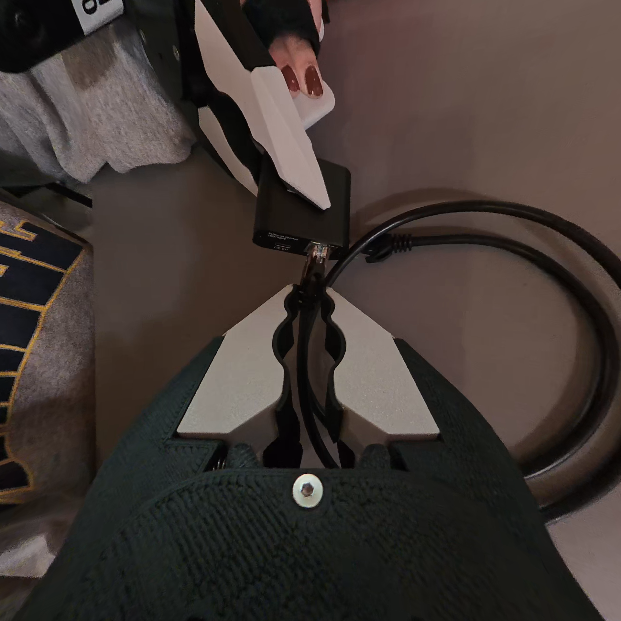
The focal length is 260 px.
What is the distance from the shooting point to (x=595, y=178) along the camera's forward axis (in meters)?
0.134

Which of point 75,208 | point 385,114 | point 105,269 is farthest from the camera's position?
point 75,208

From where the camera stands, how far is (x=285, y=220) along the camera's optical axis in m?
0.132

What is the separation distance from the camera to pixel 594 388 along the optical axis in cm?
12.3

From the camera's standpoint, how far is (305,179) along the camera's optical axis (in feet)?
0.423

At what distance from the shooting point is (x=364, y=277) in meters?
0.168

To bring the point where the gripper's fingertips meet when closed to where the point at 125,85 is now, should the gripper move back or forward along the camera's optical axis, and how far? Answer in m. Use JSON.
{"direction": "forward", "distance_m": 0.043}

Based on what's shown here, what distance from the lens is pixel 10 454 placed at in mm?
200

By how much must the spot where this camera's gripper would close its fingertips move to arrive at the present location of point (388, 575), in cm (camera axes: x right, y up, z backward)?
(1.2, -5.4, 11.3)

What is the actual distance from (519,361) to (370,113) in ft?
0.603

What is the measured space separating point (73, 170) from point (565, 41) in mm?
395

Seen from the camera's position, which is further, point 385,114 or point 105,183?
point 105,183

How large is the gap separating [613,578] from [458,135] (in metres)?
0.231

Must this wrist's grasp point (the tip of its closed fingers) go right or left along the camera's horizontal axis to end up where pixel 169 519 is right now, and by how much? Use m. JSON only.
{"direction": "left", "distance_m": 0.025}

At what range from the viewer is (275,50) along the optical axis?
12.9 cm

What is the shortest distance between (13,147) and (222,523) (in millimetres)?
383

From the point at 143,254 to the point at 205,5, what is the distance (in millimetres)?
187

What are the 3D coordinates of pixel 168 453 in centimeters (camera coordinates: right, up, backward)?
(-3.3, -3.3, -6.0)

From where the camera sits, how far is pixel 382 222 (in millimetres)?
169

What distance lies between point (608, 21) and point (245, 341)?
0.256 meters

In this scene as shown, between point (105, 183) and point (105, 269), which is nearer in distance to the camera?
point (105, 269)

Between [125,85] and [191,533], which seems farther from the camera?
[125,85]

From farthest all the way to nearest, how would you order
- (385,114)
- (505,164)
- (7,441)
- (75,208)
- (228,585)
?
(75,208)
(7,441)
(385,114)
(505,164)
(228,585)

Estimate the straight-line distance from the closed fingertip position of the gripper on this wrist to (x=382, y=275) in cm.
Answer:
4.8

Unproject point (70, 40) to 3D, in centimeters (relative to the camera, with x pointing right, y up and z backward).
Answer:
(-12.5, 14.1, -13.6)

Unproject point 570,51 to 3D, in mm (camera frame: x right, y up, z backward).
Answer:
(146, 145, -147)

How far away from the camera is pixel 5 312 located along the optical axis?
0.204 meters
